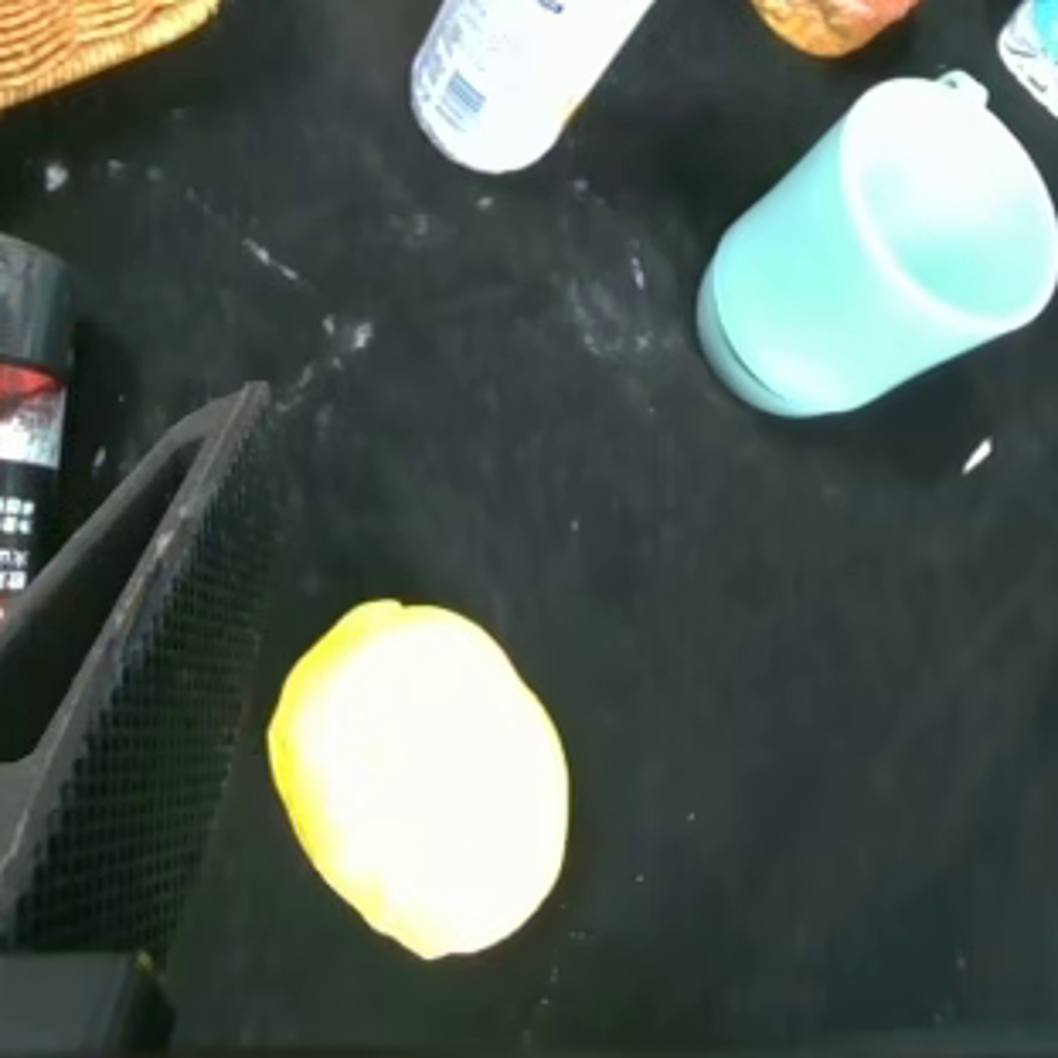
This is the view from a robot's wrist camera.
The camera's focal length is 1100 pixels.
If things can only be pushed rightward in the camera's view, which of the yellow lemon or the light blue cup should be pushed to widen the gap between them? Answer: the light blue cup
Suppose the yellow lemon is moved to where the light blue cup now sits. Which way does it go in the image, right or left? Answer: right
